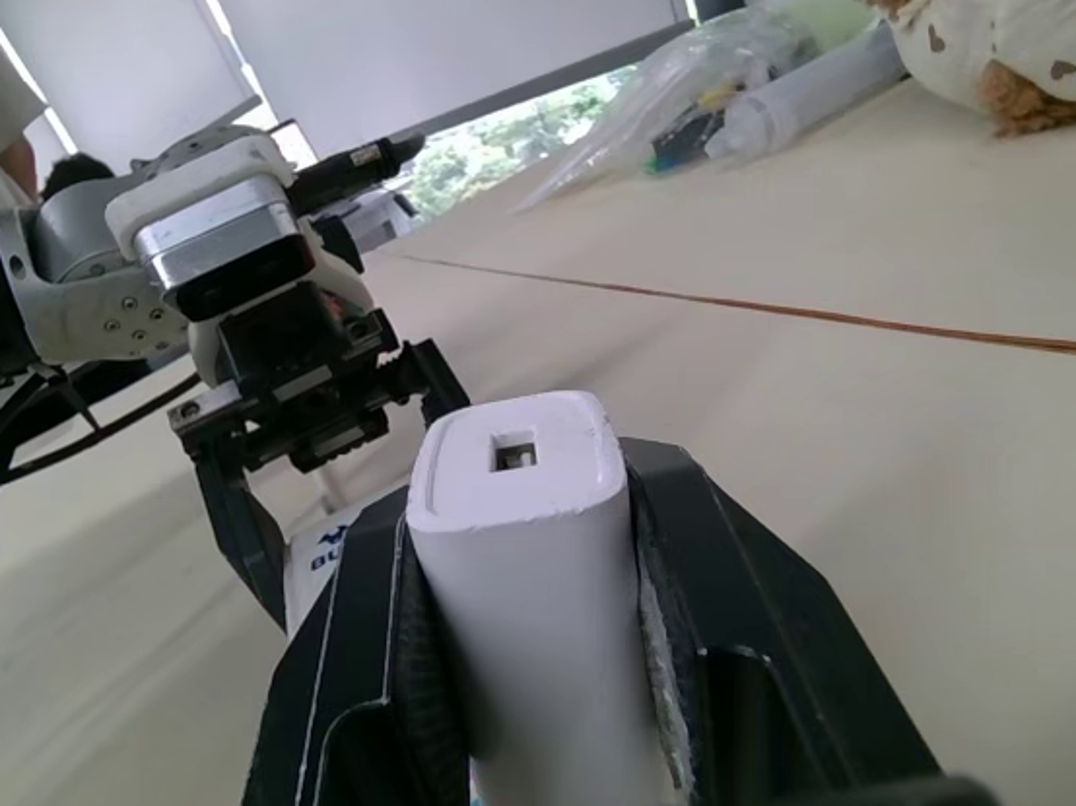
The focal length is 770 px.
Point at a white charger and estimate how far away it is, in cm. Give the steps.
Position in the image: (533, 608)
Opposite edges: (452, 633), (638, 603)
Apparent span = sqrt((638 - 452)^2 + (633 - 603)^2) = 188 px
Physical span: about 1.9 cm
Depth = focal length * physical span / apparent span = 770 * 1.9 / 188 = 7.8 cm
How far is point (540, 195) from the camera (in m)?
0.579
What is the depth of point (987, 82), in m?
0.326
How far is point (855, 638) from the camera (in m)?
0.062
